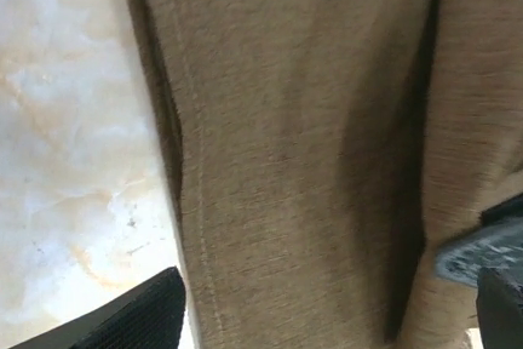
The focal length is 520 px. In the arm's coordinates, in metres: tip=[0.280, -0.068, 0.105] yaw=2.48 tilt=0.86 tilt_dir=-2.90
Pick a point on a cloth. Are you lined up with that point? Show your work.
Cloth: at (298, 38)
Where the gripper would land if lowered vertically: (202, 219)
Error right in the picture ≈ 0.046 m
Error up in the picture ≈ 0.075 m
Picture right, in the arm's axes = (cos(yaw), sin(yaw)) = (cos(2.48), sin(2.48)) = (-0.789, 0.614)
Picture up, in the arm's axes = (-sin(yaw), cos(yaw)) = (-0.614, -0.789)
Move = error right · picture right + error up · picture up = 0.046 · (-0.789, 0.614) + 0.075 · (-0.614, -0.789) = (-0.082, -0.031) m
Target = tip + move = (0.280, -0.068) + (-0.082, -0.031) = (0.198, -0.099) m
Distance to move = √((-0.082)² + (-0.031)²) = 0.088 m
Lined up (within 0.02 m)? 0.088 ≥ 0.02, so no
